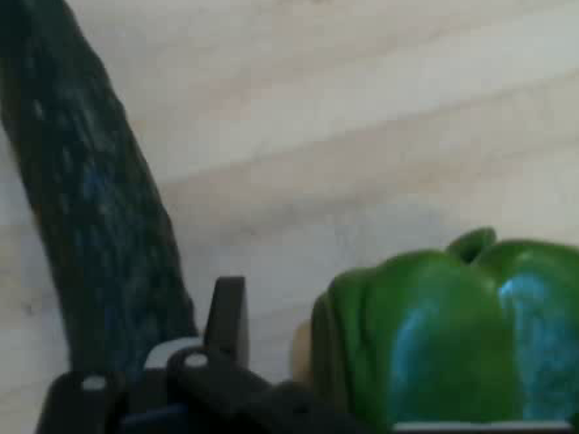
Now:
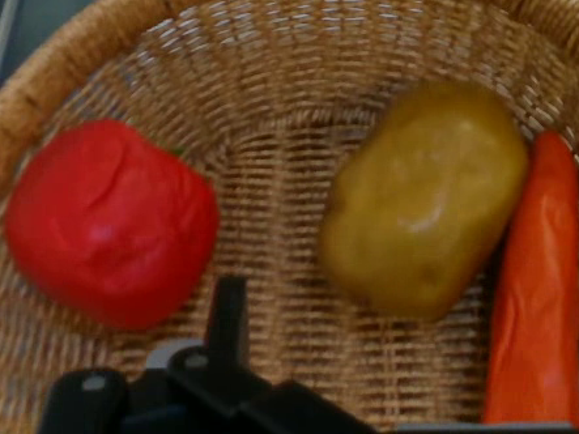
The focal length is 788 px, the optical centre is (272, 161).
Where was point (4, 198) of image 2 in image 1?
out of view
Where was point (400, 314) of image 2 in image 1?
out of view
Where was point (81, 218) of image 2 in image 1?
out of view
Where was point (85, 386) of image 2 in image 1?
on the gripper
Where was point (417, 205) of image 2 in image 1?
out of view
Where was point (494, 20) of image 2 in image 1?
out of view
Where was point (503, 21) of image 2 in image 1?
out of view
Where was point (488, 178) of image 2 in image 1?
out of view
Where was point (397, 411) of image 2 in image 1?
out of view
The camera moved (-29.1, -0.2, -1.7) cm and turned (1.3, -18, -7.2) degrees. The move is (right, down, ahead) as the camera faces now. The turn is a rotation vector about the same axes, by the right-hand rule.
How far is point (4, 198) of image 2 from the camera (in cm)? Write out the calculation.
Match in image 1: out of view, so can't triangulate
Depth by eye ≈ 30.5 cm
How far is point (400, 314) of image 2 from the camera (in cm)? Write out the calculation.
Match in image 1: out of view, so can't triangulate
Depth by eye ≈ 26.8 cm
